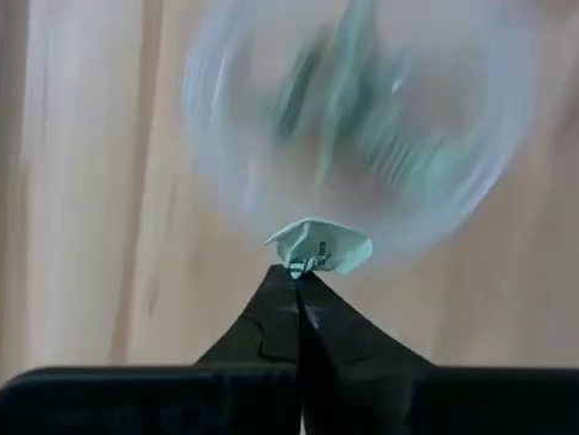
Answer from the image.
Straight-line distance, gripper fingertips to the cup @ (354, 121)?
approx. 9.6 cm
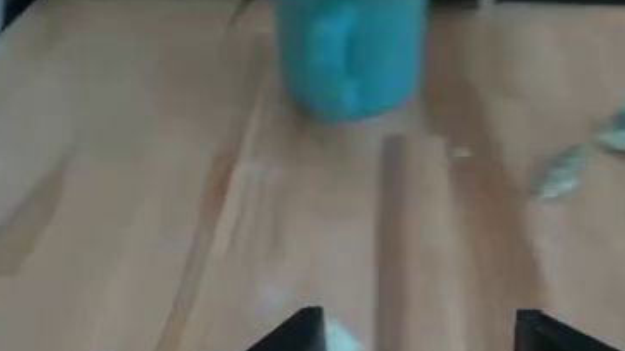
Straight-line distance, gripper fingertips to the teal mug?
approx. 25.7 cm
